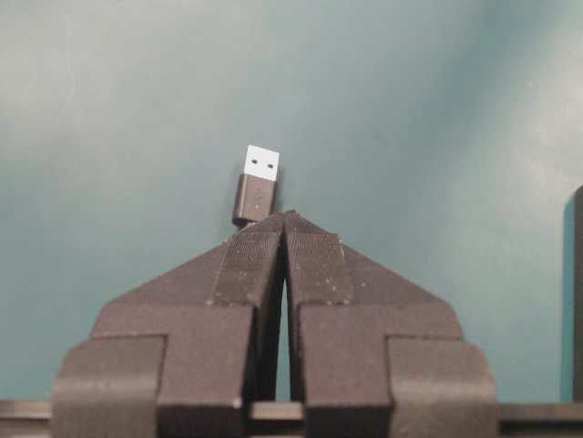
Prompt: What's the distance to the plug near (257, 185) from the camera position? No need to be exact.
Response: Approximately 21 centimeters.

Prompt: How far does point (502, 48) sit from the plug near (257, 185)? No need to be exact.
Response: Approximately 14 centimeters.

Prompt: I'd like the distance from the camera to point (389, 29). No need to be exact.
Response: Approximately 27 centimeters.

Prompt: Of point (306, 140) and point (452, 47), which lies nearer to the camera?
Response: Point (306, 140).

Prompt: Roughly how much farther back than point (407, 167) is point (502, 48)? No need to be exact.
Response: Approximately 4 centimeters.

